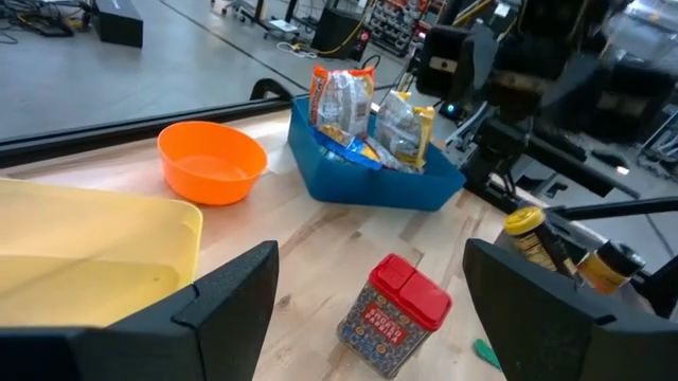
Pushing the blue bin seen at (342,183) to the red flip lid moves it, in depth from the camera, closer
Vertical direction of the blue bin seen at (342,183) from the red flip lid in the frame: up
